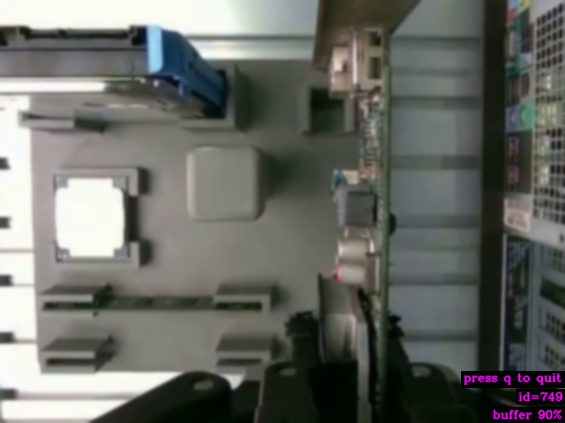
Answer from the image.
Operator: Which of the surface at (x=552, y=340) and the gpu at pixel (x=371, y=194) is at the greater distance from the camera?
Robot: surface at (x=552, y=340)
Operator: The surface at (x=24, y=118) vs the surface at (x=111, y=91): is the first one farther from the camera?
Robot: yep
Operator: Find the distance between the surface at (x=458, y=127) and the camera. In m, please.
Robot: 0.326
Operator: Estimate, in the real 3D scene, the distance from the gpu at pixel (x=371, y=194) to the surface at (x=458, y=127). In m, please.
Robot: 0.220
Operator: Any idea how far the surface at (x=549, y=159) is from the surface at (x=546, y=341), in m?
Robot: 0.122
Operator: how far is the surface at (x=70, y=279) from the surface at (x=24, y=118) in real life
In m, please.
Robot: 0.109
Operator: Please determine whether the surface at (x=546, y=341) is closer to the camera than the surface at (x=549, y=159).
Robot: nope
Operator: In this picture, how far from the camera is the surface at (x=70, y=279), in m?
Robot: 0.342
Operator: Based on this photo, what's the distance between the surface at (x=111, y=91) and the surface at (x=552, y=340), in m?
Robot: 0.279
